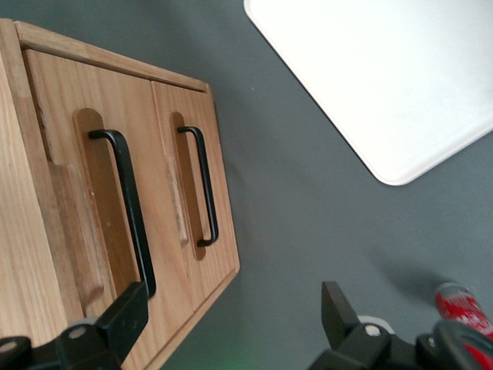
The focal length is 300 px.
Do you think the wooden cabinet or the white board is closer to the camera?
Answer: The nearer one is the wooden cabinet.
